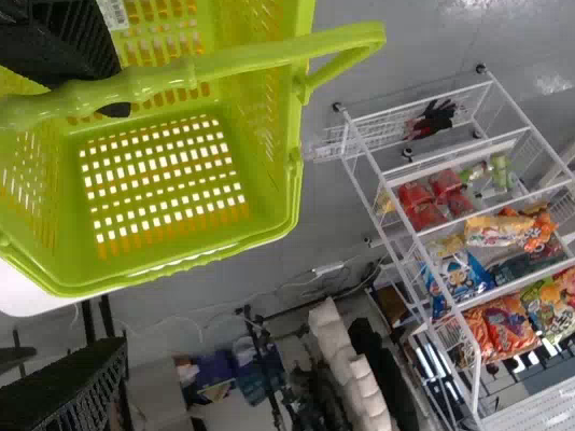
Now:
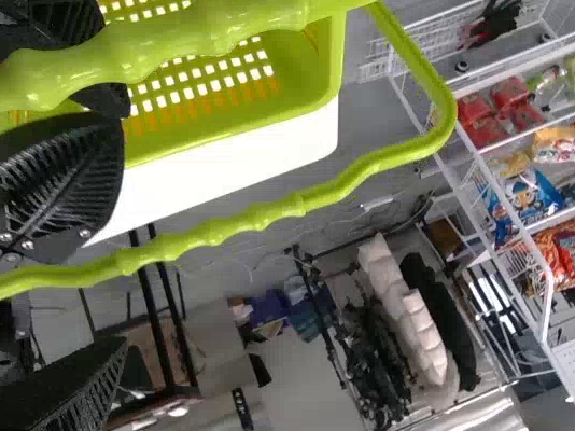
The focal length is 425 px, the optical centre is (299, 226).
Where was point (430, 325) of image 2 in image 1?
[375, 392]
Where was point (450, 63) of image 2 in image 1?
[397, 149]
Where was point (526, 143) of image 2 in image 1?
[459, 228]
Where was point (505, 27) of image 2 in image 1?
[442, 125]
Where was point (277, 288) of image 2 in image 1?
[226, 348]
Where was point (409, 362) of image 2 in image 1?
[355, 429]
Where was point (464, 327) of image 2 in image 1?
[408, 393]
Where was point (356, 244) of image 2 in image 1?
[307, 307]
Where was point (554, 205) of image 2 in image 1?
[483, 284]
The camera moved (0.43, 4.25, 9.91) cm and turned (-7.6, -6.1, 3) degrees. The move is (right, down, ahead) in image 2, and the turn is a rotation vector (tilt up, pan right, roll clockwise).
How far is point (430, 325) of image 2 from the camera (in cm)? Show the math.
In image 1: (375, 392)
Lens distortion: small
Corrected for the turn = (375, 392) rotated by (7.6, 6.1, -3) degrees = (426, 328)
Parallax in x = 426 - 430 = -4 px, too small to triangulate
Depth by eye ≈ 299.1 cm
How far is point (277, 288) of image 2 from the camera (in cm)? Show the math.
In image 1: (226, 348)
Lens distortion: small
Corrected for the turn = (226, 348) rotated by (7.6, 6.1, -3) degrees = (278, 290)
Parallax in y = 290 - 288 = 2 px, too small to triangulate
Depth by eye ≈ 423.3 cm
